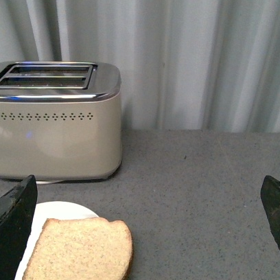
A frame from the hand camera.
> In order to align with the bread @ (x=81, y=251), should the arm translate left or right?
left
